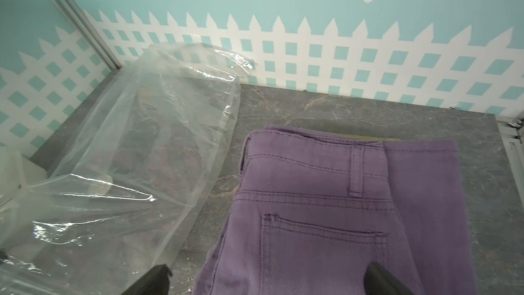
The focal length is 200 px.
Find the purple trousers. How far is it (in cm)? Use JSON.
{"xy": [339, 203], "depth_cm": 22.0}
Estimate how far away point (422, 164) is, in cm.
22.2
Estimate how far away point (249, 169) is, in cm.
23.1
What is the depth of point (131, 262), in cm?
38.2
